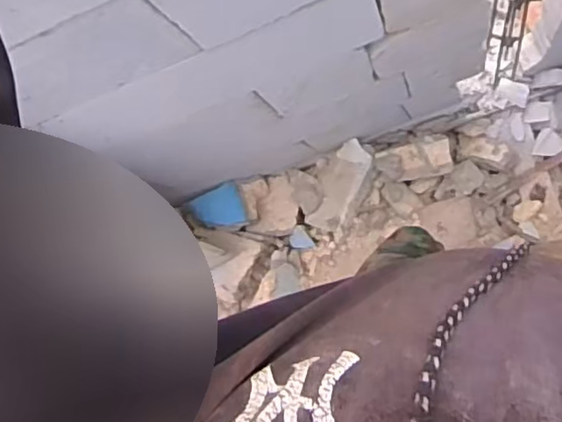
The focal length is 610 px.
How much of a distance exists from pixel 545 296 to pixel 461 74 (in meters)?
1.016

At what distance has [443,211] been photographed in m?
1.494

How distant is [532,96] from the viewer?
1474 mm

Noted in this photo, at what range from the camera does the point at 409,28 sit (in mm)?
983

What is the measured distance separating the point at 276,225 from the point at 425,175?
40.9 centimetres

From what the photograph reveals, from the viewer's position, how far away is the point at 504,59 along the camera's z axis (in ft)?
4.750

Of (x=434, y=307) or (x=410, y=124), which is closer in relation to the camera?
(x=434, y=307)

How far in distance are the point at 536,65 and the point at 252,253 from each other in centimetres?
80.1

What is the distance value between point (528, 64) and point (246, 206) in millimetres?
753

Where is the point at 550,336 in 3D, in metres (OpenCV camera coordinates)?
(0.145, 0.067, 0.322)

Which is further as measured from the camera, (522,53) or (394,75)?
(522,53)

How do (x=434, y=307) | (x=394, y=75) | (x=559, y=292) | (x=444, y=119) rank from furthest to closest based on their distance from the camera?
1. (x=444, y=119)
2. (x=394, y=75)
3. (x=559, y=292)
4. (x=434, y=307)

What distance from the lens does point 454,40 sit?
3.706 ft

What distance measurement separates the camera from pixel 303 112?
125.4 cm

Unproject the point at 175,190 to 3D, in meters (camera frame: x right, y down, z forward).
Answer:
(-0.239, -0.046, 1.416)

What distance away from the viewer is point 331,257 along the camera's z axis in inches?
60.56

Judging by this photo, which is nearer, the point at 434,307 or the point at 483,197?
the point at 434,307

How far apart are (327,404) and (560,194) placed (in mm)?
1441

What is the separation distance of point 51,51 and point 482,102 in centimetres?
109.2

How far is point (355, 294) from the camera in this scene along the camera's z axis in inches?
15.50

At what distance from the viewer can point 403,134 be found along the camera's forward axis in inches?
63.97

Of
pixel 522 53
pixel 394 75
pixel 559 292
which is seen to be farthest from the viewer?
pixel 522 53

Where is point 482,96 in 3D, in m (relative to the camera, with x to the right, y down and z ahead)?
(0.504, -0.287, 1.518)
